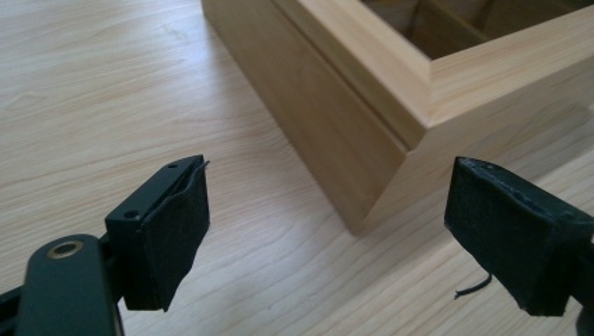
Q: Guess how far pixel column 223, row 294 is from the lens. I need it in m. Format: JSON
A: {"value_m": 0.141}
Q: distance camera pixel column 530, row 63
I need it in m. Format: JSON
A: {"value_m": 0.120}
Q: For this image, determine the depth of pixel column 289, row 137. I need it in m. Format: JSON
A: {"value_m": 0.192}
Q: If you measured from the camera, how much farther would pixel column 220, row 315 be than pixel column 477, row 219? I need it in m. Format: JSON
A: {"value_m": 0.053}
